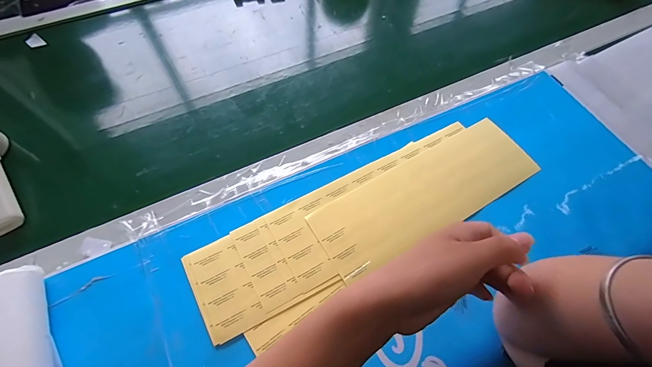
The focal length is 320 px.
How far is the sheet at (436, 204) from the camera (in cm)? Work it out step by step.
Opposite edges: (326, 252), (517, 144)
Physical span ≈ 26.9 cm
Apparent span = √((517 − 326)² + (252 − 144)²) = 219 px
Distance from the camera = focal length × physical span ÷ apparent span = 320 × 26.9 ÷ 219 = 39.3 cm
